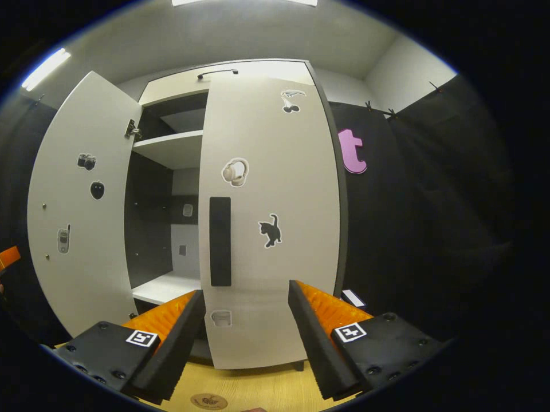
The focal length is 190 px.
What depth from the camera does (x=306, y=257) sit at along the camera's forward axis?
0.321 metres

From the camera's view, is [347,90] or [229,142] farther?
[347,90]

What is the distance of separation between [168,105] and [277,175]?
0.408 meters

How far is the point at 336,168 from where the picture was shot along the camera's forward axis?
0.341 m

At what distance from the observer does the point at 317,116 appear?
1.153ft

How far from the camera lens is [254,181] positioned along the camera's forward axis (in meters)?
0.328

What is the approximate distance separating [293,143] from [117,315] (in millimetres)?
627

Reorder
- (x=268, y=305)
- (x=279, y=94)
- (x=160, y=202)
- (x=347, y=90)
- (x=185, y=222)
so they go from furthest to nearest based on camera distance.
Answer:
(x=347, y=90)
(x=185, y=222)
(x=160, y=202)
(x=279, y=94)
(x=268, y=305)

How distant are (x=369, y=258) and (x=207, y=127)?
93.3 cm

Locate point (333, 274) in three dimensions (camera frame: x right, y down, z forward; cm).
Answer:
(12.0, 14.9, 32.0)

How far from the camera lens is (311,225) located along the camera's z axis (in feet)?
1.071

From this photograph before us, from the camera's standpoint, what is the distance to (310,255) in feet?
1.054

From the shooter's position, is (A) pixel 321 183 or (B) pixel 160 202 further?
(B) pixel 160 202

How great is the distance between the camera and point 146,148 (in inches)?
14.60

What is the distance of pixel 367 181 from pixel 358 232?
29.4cm

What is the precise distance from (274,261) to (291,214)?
0.103 m

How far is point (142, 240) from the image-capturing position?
0.415 m

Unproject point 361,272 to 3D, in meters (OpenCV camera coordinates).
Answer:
(0.461, 0.376, 0.809)

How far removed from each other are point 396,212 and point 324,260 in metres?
0.769

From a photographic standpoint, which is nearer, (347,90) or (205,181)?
(205,181)

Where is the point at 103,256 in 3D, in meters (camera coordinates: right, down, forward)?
(-0.371, 0.129, 0.253)

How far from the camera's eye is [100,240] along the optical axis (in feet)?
0.816

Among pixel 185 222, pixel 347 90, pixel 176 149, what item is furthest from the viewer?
pixel 347 90
